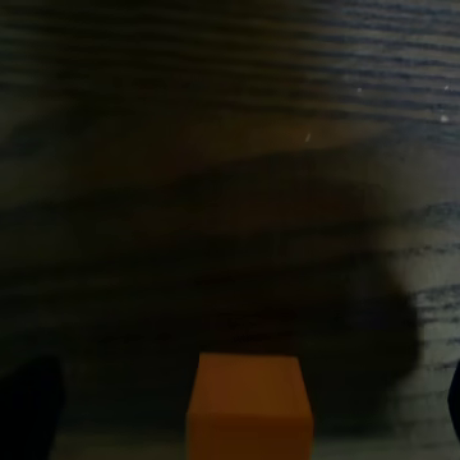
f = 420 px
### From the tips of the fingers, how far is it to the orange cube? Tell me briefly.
The orange cube sits 10 mm from the gripper's fingertips.

